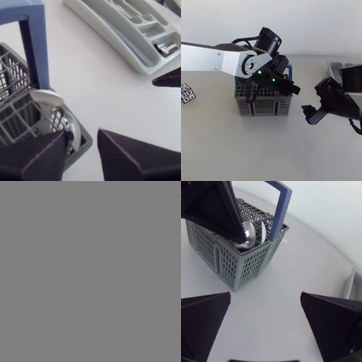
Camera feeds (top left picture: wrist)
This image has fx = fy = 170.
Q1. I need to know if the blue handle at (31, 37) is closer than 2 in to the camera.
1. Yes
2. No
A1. 2

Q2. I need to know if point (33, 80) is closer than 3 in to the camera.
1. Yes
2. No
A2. 2

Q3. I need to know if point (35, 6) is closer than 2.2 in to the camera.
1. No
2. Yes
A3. 1

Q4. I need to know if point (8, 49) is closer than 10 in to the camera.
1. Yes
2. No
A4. 1

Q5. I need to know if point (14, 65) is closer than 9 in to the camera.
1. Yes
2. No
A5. 1

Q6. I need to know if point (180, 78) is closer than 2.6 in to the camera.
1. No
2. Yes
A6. 1

